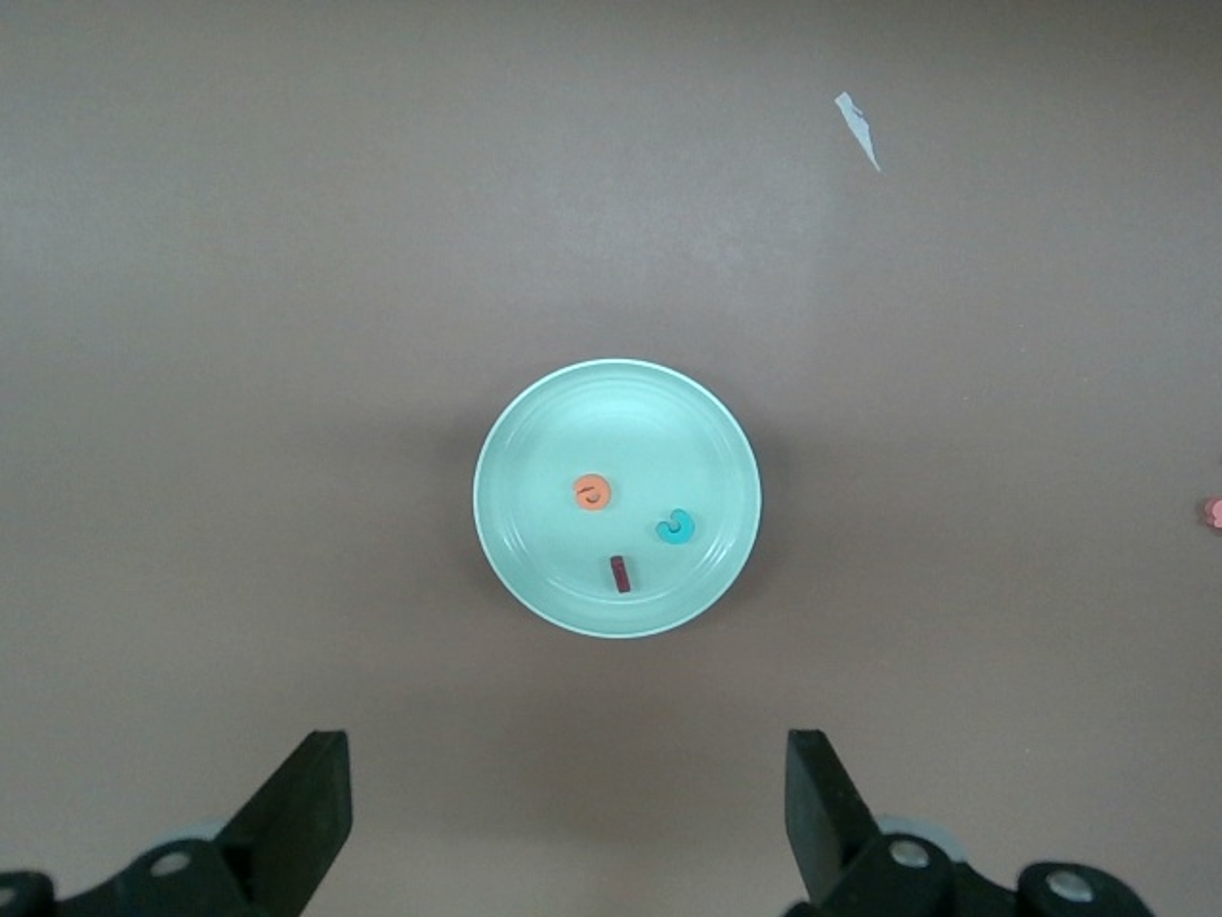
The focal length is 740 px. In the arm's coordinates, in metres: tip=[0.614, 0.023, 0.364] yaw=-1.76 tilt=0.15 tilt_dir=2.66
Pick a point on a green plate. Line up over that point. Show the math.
Green plate: at (625, 421)
Spot straight below the gripper: (623, 437)
Offset right in the picture ≈ 0.002 m
Offset up in the picture ≈ 0.012 m
Picture right, in the arm's axes = (cos(yaw), sin(yaw)) = (cos(-1.76), sin(-1.76)) = (-0.188, -0.982)
Picture up, in the arm's axes = (-sin(yaw), cos(yaw)) = (0.982, -0.188)
Move = offset right × picture right + offset up × picture up = 0.002 × (-0.188, -0.982) + 0.012 × (0.982, -0.188) = (0.011, -0.004) m
Goal = tip + move = (0.614, 0.023) + (0.011, -0.004) = (0.625, 0.019) m
Distance to move = √(0.011² + (-0.004)²) = 0.012 m
Lined up already (within 0.02 m)? 0.012 < 0.02, so yes
